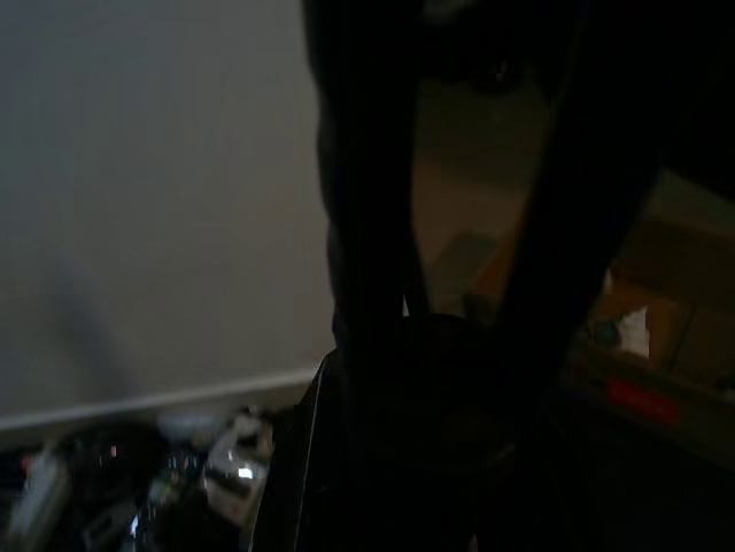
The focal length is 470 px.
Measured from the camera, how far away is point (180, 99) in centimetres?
47.4

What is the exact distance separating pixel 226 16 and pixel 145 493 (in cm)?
77.7

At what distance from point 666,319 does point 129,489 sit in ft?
3.31

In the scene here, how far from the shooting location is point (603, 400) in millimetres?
726

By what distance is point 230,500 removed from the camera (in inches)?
30.72

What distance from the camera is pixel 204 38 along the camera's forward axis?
433 mm

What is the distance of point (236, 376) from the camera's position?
0.83 metres

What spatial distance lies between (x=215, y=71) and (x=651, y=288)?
83.5cm

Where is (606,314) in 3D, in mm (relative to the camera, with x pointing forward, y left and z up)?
(868, -457, -81)

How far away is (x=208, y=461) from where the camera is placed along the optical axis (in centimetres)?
82.0

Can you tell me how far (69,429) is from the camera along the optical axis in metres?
0.92

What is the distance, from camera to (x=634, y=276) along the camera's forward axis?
88.0cm

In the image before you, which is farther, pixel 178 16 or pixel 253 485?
pixel 253 485

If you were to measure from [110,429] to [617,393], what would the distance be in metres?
0.90

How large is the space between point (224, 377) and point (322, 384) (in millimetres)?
810

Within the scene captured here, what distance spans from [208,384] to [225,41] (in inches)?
23.99

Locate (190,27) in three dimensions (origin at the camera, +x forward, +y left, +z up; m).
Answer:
(0.425, 0.160, 0.224)

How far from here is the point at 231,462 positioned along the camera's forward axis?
2.637ft

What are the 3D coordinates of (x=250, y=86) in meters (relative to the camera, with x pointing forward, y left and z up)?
(0.466, 0.113, 0.185)

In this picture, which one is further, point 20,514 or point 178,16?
point 20,514

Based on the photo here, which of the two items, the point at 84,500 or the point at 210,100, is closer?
the point at 210,100
